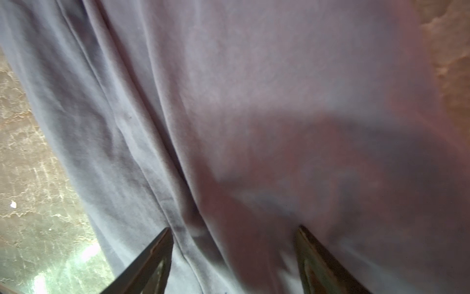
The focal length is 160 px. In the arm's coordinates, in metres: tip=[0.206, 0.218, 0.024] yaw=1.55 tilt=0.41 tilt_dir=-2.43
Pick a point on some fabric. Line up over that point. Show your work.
Fabric: at (230, 121)
Spot straight below the gripper: (233, 237)
Offset right in the image: about -0.003 m
Offset up in the image: about 0.062 m
Image right, in the arm's axes = (cos(yaw), sin(yaw)) = (cos(1.55), sin(1.55)) = (0.021, 1.000)
Image up, in the arm's axes = (-sin(yaw), cos(yaw)) = (-1.000, 0.021)
Move = offset right * image right + offset up * image up = -0.003 * (0.021, 1.000) + 0.062 * (-1.000, 0.021) = (-0.062, -0.002) m
New position = tip + move = (0.206, 0.218) + (-0.062, -0.002) = (0.144, 0.216) m
Distance to move = sqrt((-0.062)^2 + (-0.002)^2) = 0.062 m
Lined up already (within 0.02 m)? 0.062 >= 0.02, so no
